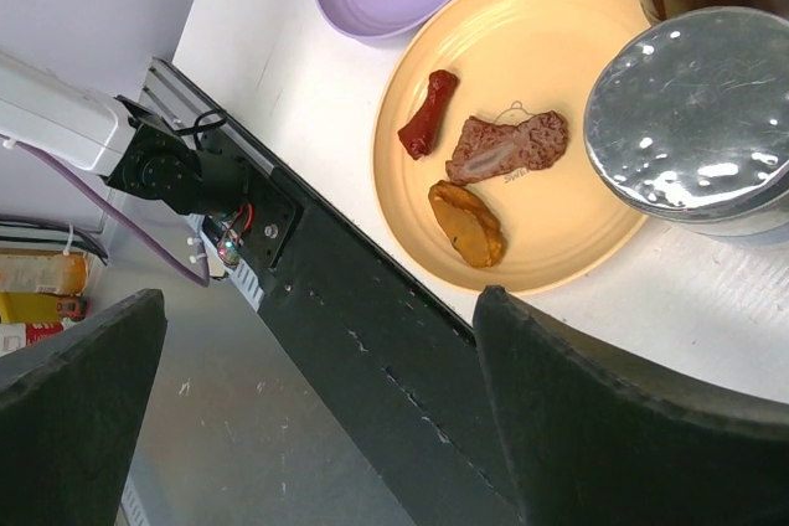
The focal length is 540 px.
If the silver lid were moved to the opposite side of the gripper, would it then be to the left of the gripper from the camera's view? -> Yes.
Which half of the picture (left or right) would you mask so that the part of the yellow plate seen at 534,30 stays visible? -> Left.
